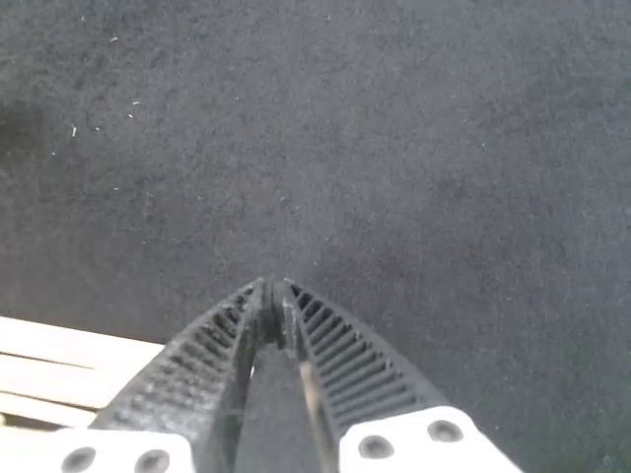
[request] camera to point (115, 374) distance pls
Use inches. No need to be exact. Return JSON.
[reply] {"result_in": 6}
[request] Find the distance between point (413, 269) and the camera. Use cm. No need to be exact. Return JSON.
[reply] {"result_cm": 16}
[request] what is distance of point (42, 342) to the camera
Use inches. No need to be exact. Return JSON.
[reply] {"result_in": 6}
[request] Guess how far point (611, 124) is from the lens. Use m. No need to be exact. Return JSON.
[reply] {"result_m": 0.17}
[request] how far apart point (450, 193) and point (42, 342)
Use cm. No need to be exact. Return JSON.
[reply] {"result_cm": 16}
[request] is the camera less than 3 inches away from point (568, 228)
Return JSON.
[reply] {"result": false}
